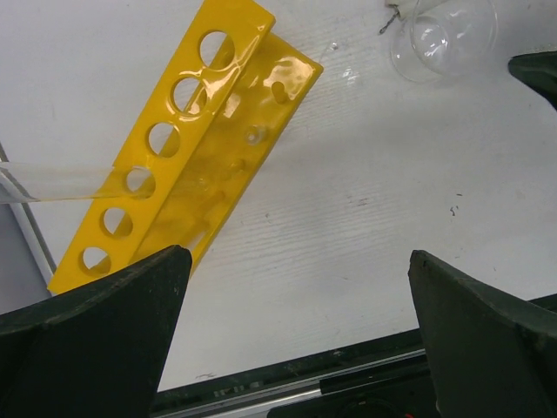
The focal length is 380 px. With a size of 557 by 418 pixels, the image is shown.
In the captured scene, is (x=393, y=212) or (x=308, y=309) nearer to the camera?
(x=393, y=212)

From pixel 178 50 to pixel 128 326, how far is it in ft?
0.573

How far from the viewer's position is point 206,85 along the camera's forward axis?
9.08 inches

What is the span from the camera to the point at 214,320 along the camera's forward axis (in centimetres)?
36.9

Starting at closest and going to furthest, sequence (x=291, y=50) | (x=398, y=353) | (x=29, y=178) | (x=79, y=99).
(x=29, y=178), (x=291, y=50), (x=79, y=99), (x=398, y=353)

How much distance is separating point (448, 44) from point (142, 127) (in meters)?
0.246

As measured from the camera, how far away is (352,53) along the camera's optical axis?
306 millimetres

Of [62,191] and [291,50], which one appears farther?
[291,50]

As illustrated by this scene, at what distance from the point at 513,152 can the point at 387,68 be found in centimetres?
13.4

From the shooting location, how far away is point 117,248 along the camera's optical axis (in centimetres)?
25.8

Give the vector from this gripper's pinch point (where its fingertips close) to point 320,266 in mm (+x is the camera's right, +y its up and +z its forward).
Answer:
(32, -35, 201)

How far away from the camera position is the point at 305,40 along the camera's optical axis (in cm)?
30.6

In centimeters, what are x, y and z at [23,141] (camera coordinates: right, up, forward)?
(-21.7, 5.8, 33.9)

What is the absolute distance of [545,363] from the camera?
0.059 m

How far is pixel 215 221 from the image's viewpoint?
333 mm

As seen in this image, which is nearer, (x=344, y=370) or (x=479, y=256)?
(x=479, y=256)

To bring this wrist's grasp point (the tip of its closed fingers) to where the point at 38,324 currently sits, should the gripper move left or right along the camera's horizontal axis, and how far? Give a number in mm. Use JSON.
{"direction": "left", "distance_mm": 54}

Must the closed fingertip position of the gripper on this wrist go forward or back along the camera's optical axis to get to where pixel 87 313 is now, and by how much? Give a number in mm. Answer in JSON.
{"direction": "back", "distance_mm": 62}

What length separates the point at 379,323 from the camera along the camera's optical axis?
14.15 inches

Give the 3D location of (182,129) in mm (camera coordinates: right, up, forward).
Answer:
(-58, 49, 237)

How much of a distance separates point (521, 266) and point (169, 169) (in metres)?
0.324

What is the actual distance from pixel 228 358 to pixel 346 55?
30.3 cm

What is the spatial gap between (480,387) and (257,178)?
26.9 cm

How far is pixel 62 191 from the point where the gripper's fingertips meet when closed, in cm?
13.5

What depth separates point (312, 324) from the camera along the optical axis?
1.194ft

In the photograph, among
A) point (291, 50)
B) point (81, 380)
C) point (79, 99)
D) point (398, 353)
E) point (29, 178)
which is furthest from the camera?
point (398, 353)

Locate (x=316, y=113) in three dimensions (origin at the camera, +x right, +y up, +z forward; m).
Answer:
(0.033, 0.081, 0.318)
